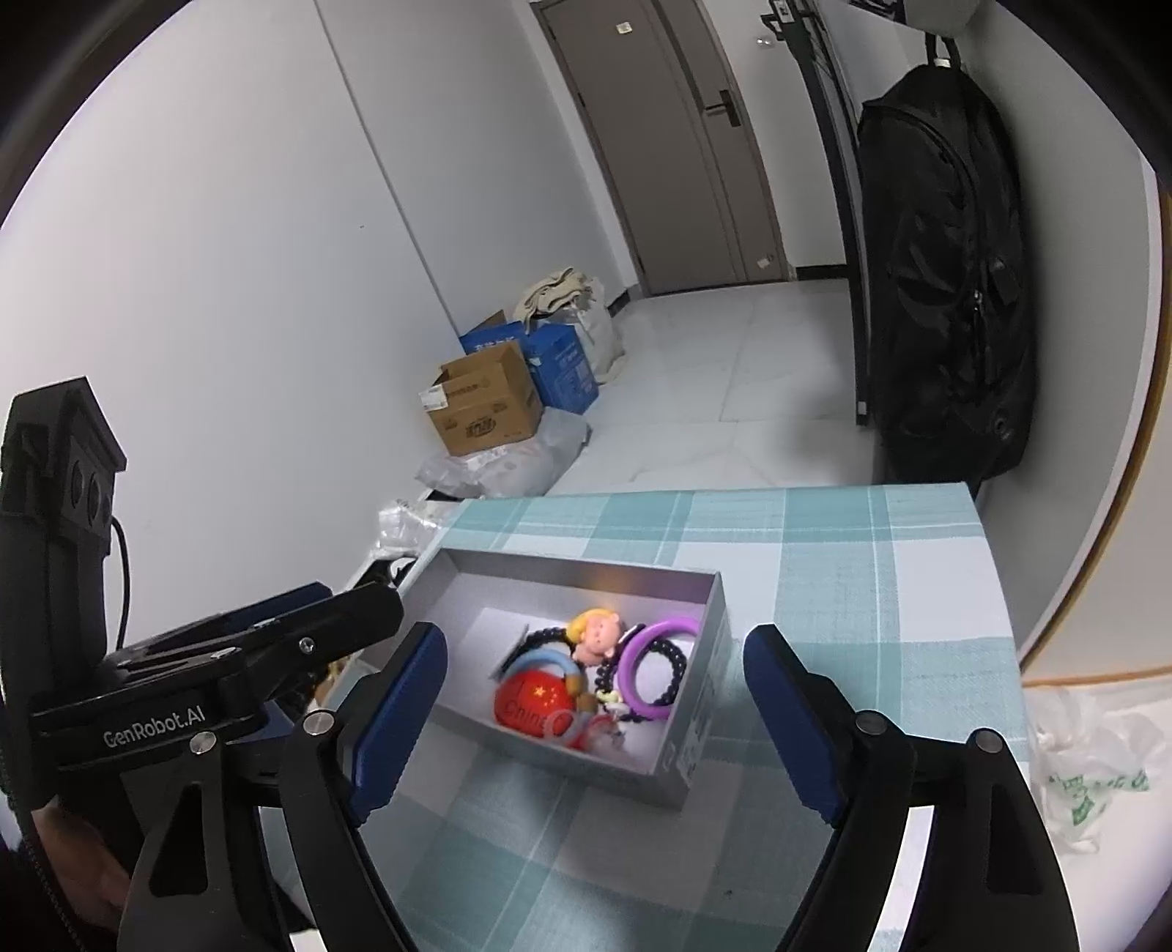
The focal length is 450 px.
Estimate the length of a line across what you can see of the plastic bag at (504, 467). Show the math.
Real size ~ 43.6 cm
Endpoints: (445, 493), (589, 432)
Apparent size = sqrt((589 - 445)**2 + (493 - 432)**2) = 156 px
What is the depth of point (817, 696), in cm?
7.8
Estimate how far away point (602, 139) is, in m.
1.81
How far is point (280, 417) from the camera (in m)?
0.83
